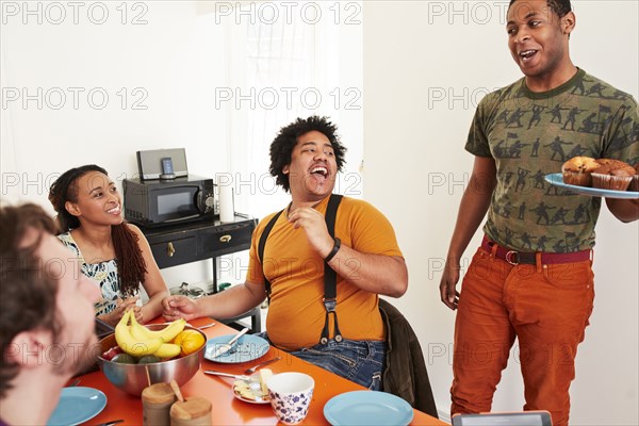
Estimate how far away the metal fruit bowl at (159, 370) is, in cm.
135.8
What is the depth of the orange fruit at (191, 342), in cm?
150.0
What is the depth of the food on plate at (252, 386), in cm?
138.8
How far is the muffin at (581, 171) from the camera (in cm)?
165.4
